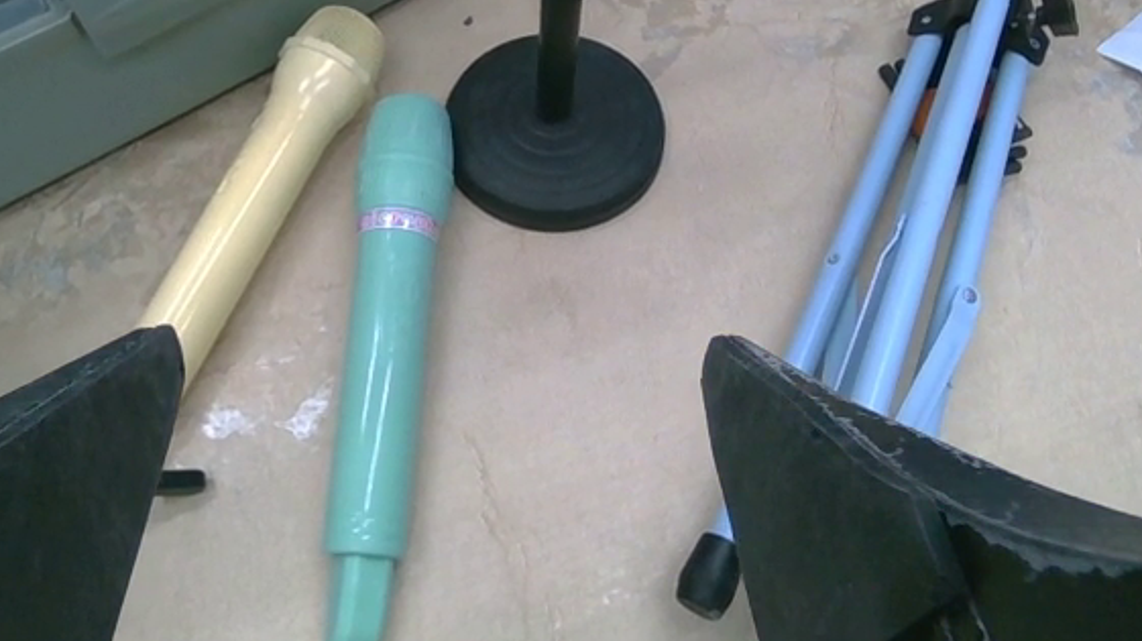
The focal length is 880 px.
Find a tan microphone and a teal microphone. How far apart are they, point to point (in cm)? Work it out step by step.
Tan microphone: at (330, 57), depth ≈ 41.5 cm
Teal microphone: at (410, 153), depth ≈ 39.2 cm
Offset across the image ≈ 6.1 cm
Depth offset = 41.5 - 39.2 = 2.3 cm
Straight-line distance = √(offset across the image² + depth offset²) = √(6.1² + 2.3²) = 6.5 cm
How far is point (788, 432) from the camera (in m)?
0.107
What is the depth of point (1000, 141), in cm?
39.4
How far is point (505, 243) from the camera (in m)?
0.415
